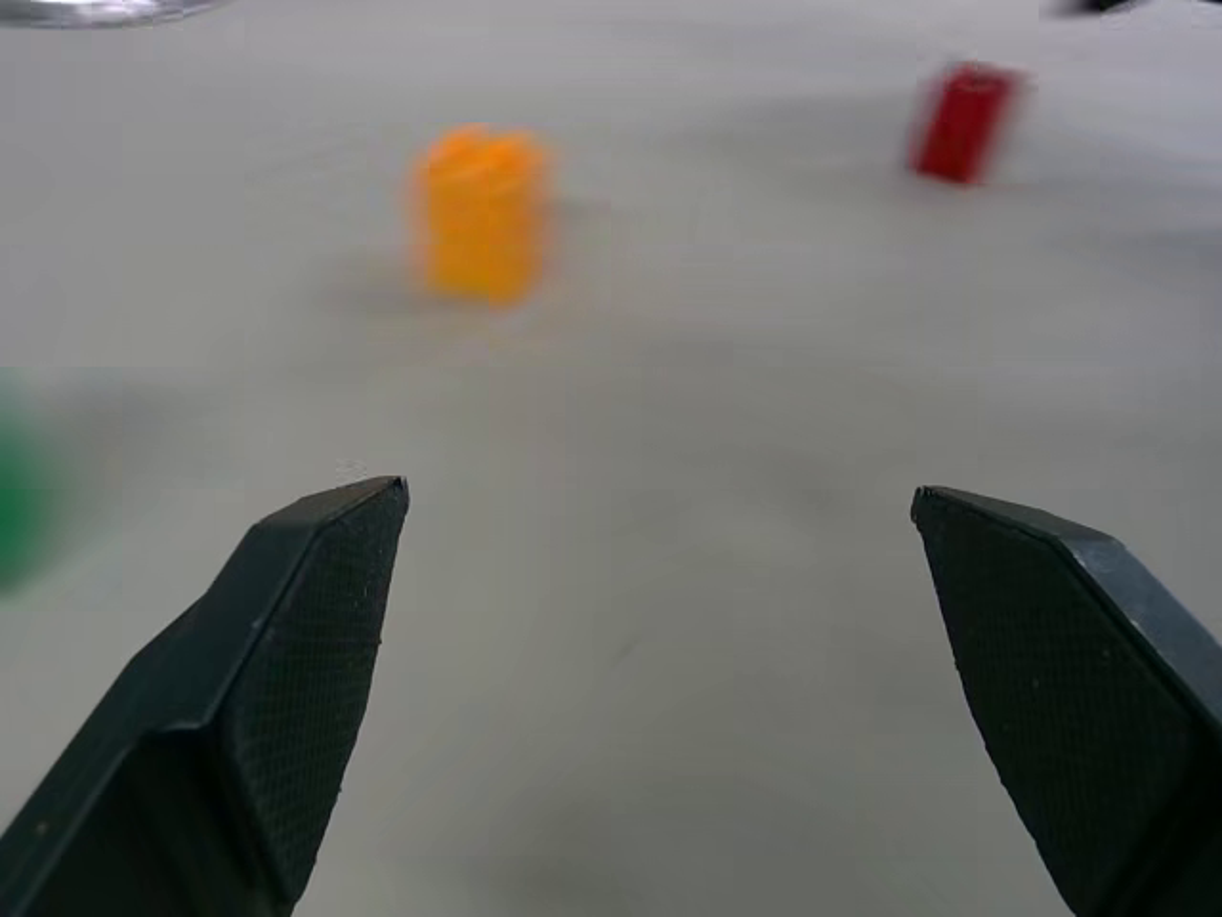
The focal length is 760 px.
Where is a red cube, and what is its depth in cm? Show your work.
Position in the image: (957, 144)
Edges: (932, 108), (1000, 136)
Apparent size = sqrt((1000 - 932)^2 + (136 - 108)^2) = 74 px
True size ≈ 3.1 cm
Depth = focal length * true size / apparent size = 760 * 3.1 / 74 = 31.8 cm
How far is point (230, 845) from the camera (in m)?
0.062
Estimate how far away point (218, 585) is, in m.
0.067
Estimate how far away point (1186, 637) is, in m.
0.063
